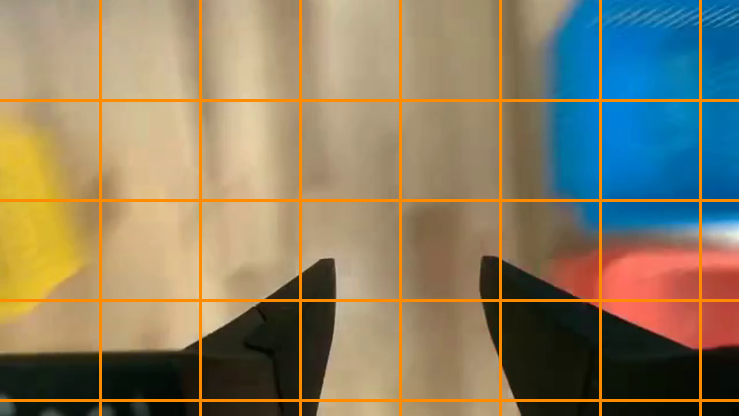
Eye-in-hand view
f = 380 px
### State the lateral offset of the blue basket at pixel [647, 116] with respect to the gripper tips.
Right 16.9 cm

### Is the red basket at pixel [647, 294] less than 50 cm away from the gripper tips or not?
Yes

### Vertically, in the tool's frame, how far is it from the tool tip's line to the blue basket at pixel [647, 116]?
Up 2.7 cm

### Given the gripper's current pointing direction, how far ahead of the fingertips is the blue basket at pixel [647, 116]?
Approximately 15.7 cm

